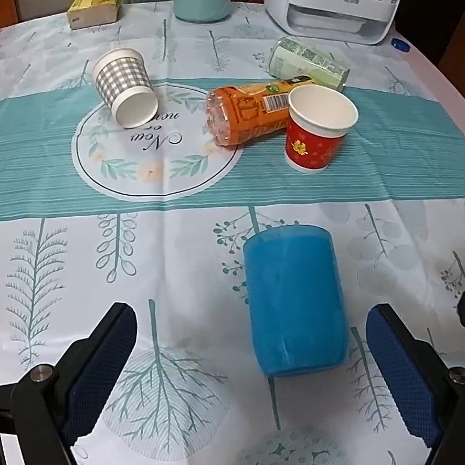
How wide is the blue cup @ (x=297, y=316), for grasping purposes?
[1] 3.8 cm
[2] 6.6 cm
[2] 6.6 cm
